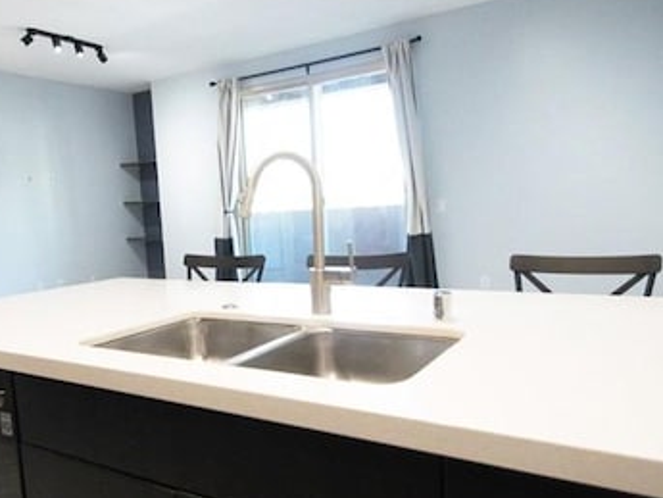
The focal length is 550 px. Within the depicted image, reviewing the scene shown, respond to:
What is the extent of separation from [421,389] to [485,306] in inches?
25.4

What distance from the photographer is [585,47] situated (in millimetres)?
4017

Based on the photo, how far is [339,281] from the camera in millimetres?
1465

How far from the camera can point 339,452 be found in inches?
29.8

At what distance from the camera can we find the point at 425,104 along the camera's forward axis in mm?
4582

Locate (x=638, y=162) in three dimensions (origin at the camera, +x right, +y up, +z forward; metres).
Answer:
(2.06, 0.58, 3.95)

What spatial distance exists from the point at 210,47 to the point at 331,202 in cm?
178

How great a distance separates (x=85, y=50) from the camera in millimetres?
4757

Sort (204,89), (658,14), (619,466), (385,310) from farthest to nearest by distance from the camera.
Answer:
(204,89) → (658,14) → (385,310) → (619,466)

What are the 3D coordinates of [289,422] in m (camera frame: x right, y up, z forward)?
(-0.06, -0.25, 0.77)

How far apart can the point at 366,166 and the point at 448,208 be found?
82 centimetres

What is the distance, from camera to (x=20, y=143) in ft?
17.4

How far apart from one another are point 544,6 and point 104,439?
422cm

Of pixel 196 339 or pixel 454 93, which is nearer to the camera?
pixel 196 339

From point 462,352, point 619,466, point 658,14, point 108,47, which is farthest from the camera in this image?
point 108,47

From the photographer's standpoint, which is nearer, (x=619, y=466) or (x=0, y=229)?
(x=619, y=466)

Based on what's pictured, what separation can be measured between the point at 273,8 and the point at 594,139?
247 centimetres

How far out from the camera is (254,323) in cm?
143

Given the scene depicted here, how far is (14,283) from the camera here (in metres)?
5.22

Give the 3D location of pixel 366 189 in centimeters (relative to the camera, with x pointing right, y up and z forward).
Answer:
(28, 52, 488)

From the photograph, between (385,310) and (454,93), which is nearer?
(385,310)

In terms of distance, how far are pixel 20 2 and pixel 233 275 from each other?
2378 mm

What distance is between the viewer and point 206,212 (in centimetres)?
574
